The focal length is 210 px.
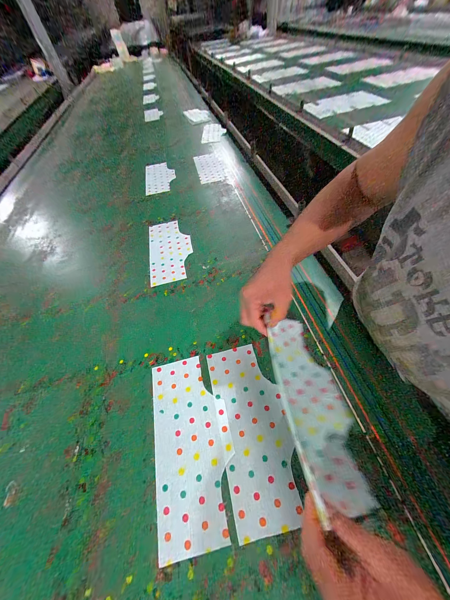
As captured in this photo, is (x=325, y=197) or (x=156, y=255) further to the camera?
(x=156, y=255)

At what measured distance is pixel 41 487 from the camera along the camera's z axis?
0.364 m

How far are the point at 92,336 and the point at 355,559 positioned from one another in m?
0.588

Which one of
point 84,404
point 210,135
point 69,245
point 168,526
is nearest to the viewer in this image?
point 168,526

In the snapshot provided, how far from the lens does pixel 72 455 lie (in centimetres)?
39.0

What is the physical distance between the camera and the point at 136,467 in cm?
39.3

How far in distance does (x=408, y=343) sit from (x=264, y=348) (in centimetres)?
24.1

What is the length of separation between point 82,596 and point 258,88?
2.996m

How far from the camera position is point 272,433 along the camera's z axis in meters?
0.374

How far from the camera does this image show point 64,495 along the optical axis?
354mm

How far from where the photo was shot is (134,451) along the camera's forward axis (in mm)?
409

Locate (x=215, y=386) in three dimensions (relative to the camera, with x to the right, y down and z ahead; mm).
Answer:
(-20, 174, 430)

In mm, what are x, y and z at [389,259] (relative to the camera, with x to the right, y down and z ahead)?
(238, -59, 308)

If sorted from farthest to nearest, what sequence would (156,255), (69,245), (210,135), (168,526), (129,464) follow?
(210,135) → (69,245) → (156,255) → (129,464) → (168,526)

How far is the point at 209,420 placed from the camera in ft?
1.305

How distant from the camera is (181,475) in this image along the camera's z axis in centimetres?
35.2

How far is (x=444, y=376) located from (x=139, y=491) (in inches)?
19.56

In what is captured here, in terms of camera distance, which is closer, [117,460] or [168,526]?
[168,526]

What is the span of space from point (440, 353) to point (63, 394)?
656mm

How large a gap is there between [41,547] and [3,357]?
1.229 feet

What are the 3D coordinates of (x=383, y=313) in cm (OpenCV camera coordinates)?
(25.6, 2.2, 34.1)

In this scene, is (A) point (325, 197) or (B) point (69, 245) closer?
(A) point (325, 197)

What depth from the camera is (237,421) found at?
39.1 centimetres
